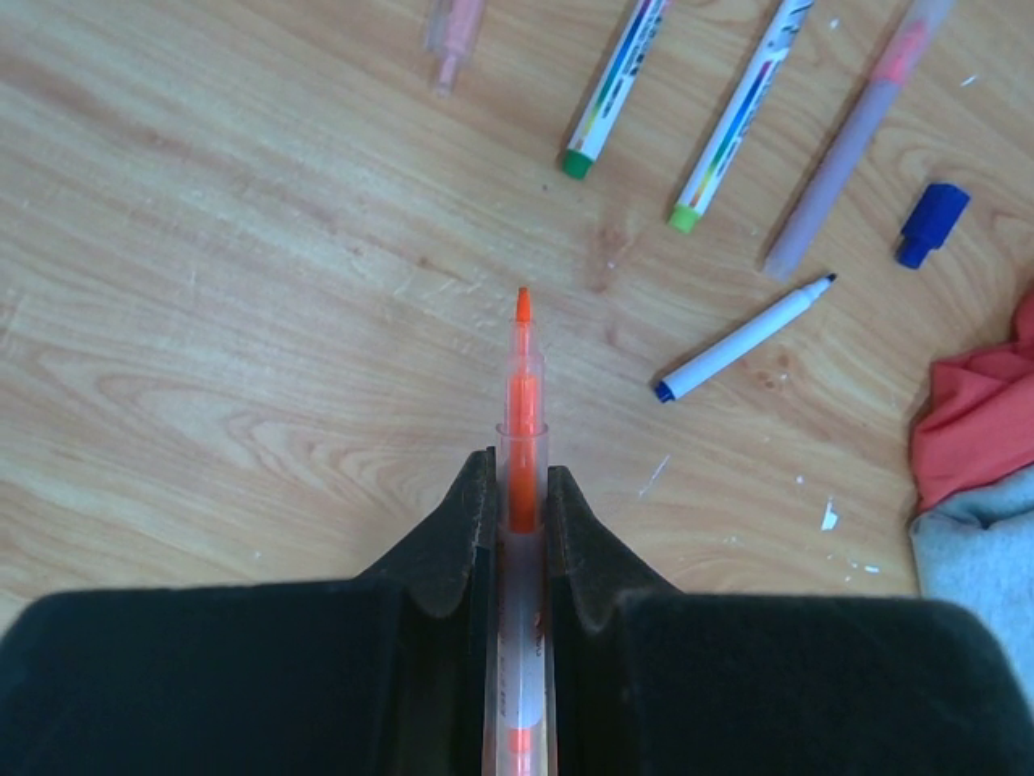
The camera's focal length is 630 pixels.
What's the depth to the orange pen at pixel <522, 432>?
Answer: 11.2 centimetres.
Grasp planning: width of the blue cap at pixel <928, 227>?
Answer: 1.6 centimetres.
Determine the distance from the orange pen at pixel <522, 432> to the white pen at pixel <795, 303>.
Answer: 18.1 centimetres.
